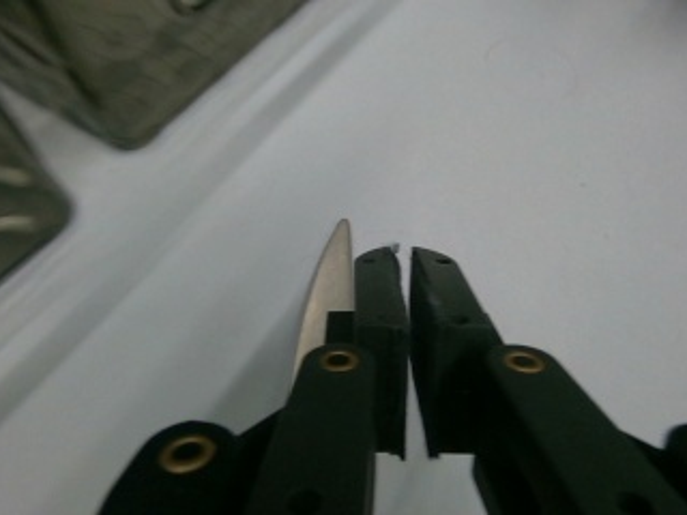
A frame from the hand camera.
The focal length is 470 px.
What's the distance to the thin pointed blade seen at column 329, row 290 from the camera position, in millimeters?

roughly 118 mm

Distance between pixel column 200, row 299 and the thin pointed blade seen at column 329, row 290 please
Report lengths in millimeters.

roughly 43 mm

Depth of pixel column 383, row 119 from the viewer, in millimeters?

roughly 174 mm

